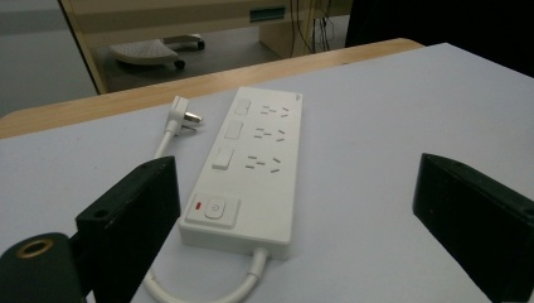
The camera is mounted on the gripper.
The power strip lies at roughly 21.0 centimetres from the camera.
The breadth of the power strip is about 8.3 centimetres.
